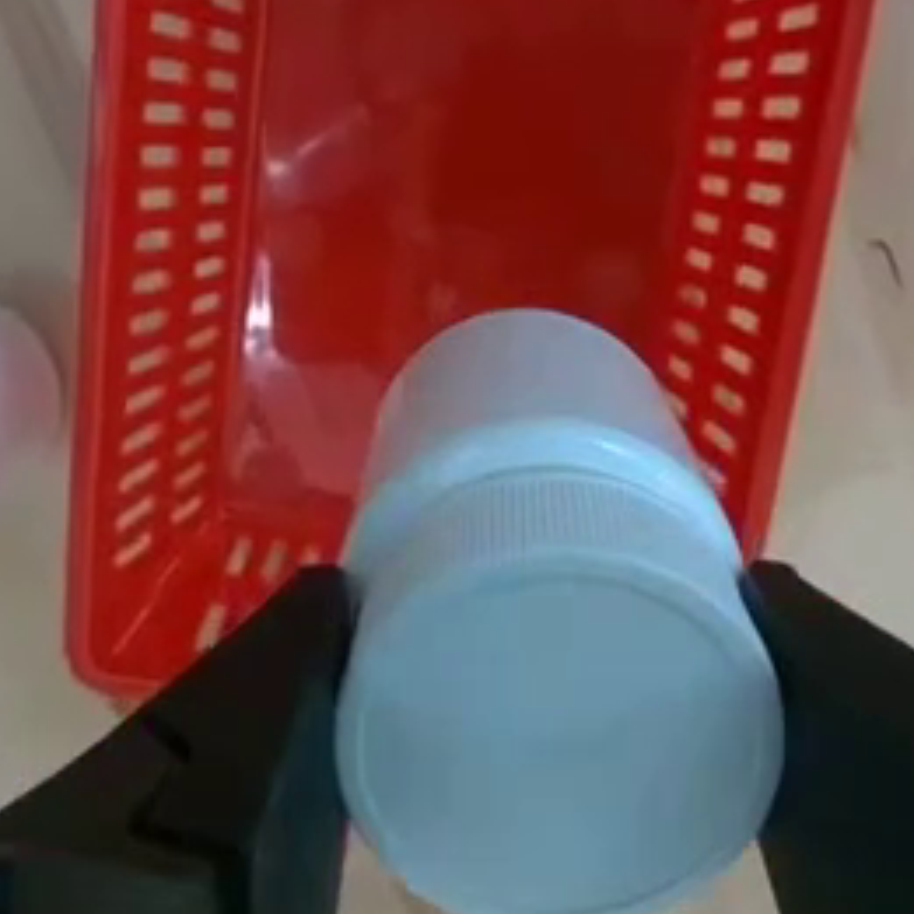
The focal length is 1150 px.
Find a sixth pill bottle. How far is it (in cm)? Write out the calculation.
Pixel: (562, 614)
Opposite edges: (355, 621), (751, 621)
Apparent size = 751 - 355 = 396 px
Real size ~ 3.2 cm
Distance = focal length * real size / apparent size = 1150 * 3.2 / 396 = 9.3 cm
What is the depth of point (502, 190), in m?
0.230
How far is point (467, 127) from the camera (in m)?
0.227
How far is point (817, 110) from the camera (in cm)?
17.3
